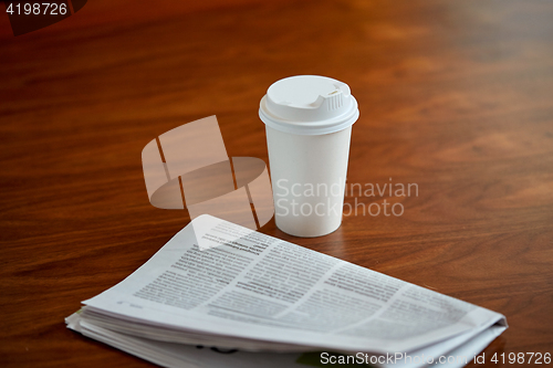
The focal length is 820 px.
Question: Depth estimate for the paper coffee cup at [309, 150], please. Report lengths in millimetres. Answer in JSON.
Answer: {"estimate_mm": 726}

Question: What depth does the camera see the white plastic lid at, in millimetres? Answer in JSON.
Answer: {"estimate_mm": 707}

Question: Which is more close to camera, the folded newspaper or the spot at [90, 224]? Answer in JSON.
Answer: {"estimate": "folded newspaper"}

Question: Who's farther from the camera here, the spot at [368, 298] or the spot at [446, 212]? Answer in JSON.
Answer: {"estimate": "spot at [446, 212]"}

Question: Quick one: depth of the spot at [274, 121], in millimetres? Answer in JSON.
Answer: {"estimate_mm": 715}

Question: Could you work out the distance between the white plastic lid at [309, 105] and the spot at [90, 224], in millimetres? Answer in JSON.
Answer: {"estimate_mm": 250}

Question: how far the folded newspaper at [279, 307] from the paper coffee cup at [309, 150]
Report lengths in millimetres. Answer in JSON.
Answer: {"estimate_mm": 150}

